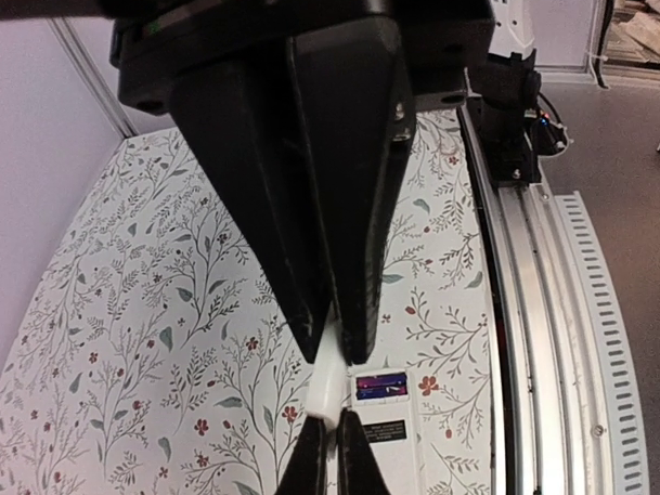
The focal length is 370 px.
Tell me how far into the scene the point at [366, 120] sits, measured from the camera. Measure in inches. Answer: 2.6 in.
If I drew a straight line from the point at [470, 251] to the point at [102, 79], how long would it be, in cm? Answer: 81.9 cm.
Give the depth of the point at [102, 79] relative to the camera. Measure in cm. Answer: 66.7 cm.
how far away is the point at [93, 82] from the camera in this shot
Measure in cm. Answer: 65.1 cm.
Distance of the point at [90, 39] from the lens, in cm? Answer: 58.7 cm.
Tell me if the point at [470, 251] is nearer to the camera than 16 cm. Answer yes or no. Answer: No.
